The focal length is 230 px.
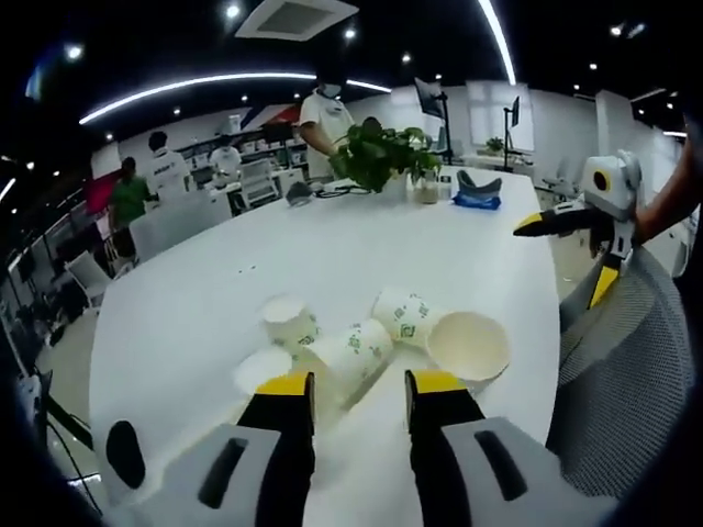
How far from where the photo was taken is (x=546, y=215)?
0.750 feet

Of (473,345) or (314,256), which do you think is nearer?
(473,345)

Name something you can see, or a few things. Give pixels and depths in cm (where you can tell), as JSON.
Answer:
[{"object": "potted plant", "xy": [379, 154], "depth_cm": 69.0}, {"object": "grey mesh chair", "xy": [626, 362]}, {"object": "white table", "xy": [330, 242], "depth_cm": 59.0}]

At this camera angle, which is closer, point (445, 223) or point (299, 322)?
point (299, 322)

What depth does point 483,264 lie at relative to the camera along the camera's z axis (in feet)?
1.359

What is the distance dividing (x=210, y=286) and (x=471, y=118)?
19.175 feet

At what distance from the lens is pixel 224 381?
0.242 metres

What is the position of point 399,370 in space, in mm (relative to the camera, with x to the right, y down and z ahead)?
(49, 125, 246)

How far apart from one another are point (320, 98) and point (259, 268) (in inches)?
61.54

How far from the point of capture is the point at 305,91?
4.643 m

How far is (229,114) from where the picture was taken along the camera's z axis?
399.1 centimetres

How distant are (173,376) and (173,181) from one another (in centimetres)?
215.1

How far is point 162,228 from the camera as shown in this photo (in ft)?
2.450

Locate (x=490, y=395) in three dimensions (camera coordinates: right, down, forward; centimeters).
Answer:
(14.5, 14.4, 19.1)

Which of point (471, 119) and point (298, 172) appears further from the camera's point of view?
point (471, 119)

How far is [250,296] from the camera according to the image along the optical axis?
409mm

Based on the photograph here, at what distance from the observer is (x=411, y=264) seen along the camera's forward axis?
44.9cm

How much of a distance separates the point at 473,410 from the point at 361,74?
5878mm
